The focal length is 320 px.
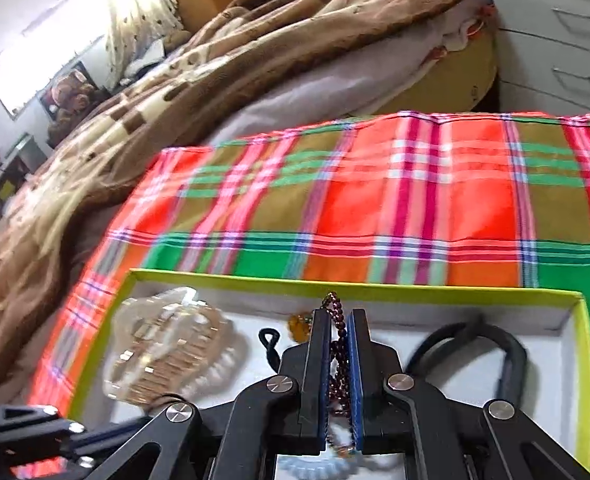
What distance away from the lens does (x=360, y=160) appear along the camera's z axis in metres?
0.228

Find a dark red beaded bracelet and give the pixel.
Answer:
(338, 362)

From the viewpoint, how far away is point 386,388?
7.4cm

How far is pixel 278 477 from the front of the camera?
0.125 meters

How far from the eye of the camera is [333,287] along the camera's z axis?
14.7 cm

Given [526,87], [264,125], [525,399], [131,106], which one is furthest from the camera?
[131,106]

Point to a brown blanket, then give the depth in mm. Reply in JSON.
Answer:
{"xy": [233, 60], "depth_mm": 483}

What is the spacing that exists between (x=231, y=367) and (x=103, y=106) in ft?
4.984

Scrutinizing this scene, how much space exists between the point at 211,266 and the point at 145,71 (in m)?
2.245

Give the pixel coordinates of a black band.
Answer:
(506, 349)

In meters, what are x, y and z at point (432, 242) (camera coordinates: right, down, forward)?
(0.077, 0.002, 0.171)

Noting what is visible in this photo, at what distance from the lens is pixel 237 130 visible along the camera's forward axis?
45.6cm

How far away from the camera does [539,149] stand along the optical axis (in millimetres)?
171

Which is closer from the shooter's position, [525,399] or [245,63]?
[525,399]

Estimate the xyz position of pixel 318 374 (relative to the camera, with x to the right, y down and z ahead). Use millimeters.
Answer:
(6, 37, 83)

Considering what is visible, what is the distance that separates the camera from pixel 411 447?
59 millimetres

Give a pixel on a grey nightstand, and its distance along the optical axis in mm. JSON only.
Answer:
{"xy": [575, 39], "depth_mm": 366}

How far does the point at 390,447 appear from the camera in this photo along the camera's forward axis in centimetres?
6.2

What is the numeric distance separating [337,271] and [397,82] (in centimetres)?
46.3

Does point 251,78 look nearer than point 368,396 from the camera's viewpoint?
No

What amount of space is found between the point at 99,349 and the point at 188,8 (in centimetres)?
237.6
